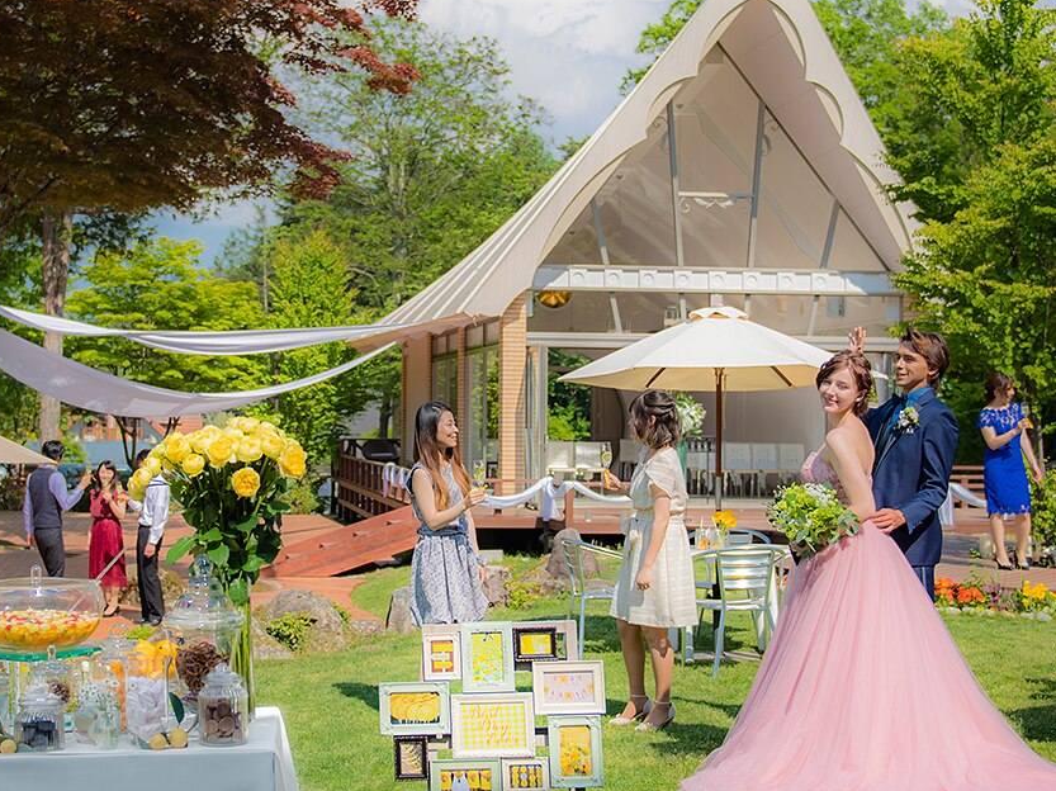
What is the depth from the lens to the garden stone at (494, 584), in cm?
1175.8
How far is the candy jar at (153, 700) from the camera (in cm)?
338.3
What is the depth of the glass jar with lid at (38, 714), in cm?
331.2
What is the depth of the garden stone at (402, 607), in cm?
1074.2
